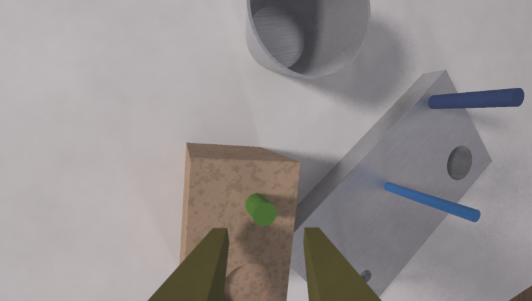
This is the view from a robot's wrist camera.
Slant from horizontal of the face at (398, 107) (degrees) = 90°
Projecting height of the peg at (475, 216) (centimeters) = 6 cm
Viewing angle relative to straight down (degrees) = 20°
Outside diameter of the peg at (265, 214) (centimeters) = 1 cm
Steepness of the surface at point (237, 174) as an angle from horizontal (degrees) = 0°
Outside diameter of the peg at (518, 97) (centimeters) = 1 cm
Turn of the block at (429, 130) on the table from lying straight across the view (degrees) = 42°
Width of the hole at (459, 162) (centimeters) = 3 cm
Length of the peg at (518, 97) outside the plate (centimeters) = 5 cm
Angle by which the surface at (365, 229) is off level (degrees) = 0°
